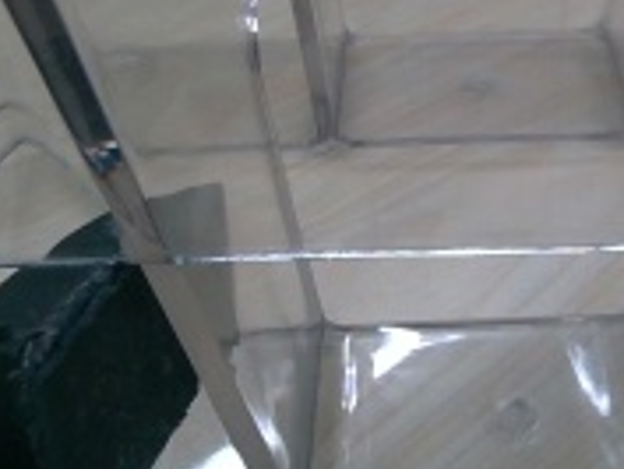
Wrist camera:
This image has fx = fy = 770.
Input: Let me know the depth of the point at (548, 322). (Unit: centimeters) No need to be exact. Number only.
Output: 16
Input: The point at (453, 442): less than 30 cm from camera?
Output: yes
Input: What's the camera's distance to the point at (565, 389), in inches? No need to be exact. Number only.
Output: 6
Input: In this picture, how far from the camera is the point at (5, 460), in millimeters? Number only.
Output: 69
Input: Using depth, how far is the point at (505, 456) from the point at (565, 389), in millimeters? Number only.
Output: 22
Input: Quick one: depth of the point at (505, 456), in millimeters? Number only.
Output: 142
